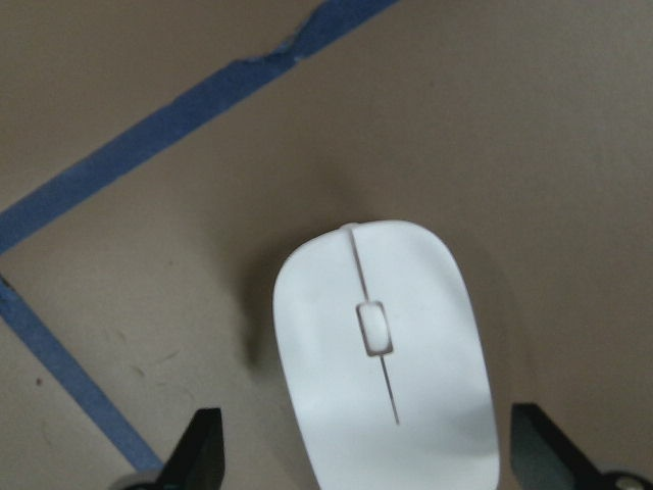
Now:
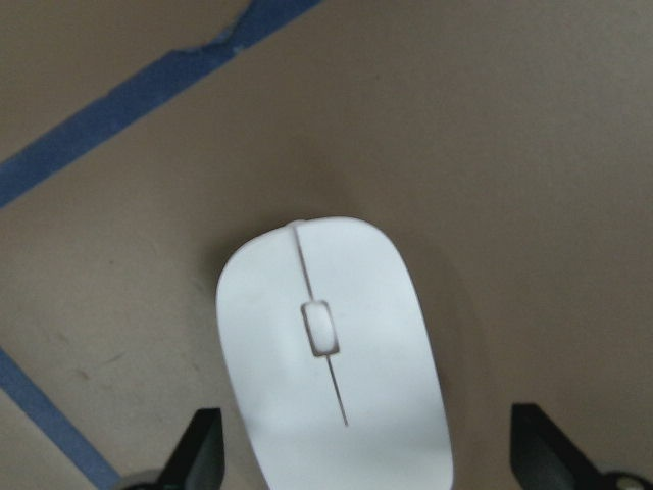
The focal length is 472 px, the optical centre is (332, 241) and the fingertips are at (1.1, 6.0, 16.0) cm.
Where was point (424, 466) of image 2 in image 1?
[471, 464]
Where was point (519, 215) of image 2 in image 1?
[568, 219]
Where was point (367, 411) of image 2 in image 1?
[418, 411]
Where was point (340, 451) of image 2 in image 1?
[390, 449]
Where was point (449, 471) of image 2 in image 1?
[495, 470]
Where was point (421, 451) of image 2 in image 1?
[469, 450]
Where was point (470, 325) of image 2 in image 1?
[517, 326]
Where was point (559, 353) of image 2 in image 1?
[604, 356]
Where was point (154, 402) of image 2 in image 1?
[205, 400]
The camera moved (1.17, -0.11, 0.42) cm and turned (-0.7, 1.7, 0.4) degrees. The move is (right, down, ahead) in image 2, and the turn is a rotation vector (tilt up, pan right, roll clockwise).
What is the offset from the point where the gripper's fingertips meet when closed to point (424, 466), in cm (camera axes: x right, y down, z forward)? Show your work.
Same point in image 1: (471, 464)
Lens distortion: small
With the camera's turn undone = (471, 464) rotated by (0.7, -1.7, -0.4) degrees = (457, 454)
Shift in x = 457 − 424 = 33 px
Pixels from centre = 457 − 332 = 125 px
Depth = (focal length × move right − pixels from centre × move ahead) / shift = (472 × 1.17 − 125 × 0.42) / 33 = (552.24 − 52.5) / 33 = 499.74 / 33 = 15.1 cm
Right of the camera = (x − centre x) × depth / focal length = (424 − 332) × 15.1 / 472 = 2.9 cm
Down from the camera = (y − centre y) × depth / focal length = (466 − 241) × 15.1 / 472 = 7.2 cm
From the fingertips = (right, down, depth) − fingertips = (2.9, 7.2, 15.1) − (1.1, 6.0, 16.0) = (1.8, 1.2, -0.9) cm
Between the fingers? maybe
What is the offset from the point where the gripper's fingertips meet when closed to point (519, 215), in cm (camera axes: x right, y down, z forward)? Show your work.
Same point in image 1: (568, 219)
Lens distortion: small
With the camera's turn undone = (568, 219) rotated by (0.7, -1.7, -0.4) degrees = (551, 212)
Shift in x = 551 − 519 = 32 px
Pixels from centre = 551 − 332 = 219 px
Depth = (focal length × move right − pixels from centre × move ahead) / shift = (472 × 1.17 − 219 × 0.42) / 32 = (552.24 − 91.98) / 32 = 460.26 / 32 = 14.4 cm
Right of the camera = (x − centre x) × depth / focal length = (519 − 332) × 14.4 / 472 = 5.7 cm
Down from the camera = (y − centre y) × depth / focal length = (215 − 241) × 14.4 / 472 = -0.8 cm
From the fingertips = (right, down, depth) − fingertips = (5.7, -0.8, 14.4) − (1.1, 6.0, 16.0) = (4.6, -6.8, -1.6) cm
Between the fingers? no
